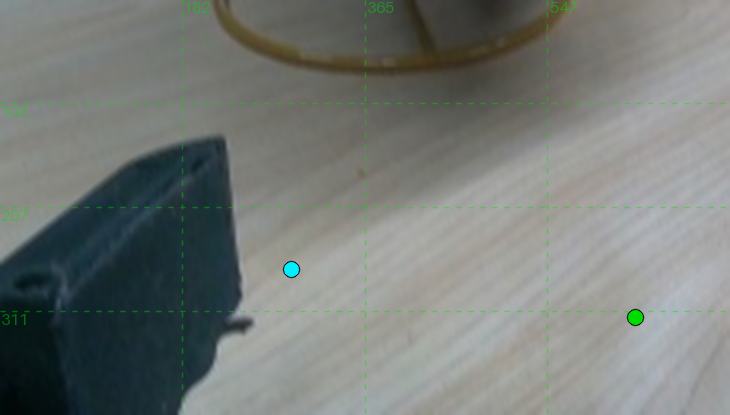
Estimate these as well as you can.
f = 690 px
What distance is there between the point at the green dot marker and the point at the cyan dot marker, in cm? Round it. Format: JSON {"result_cm": 9}
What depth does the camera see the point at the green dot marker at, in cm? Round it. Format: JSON {"result_cm": 16}
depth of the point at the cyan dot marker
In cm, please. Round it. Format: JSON {"result_cm": 18}
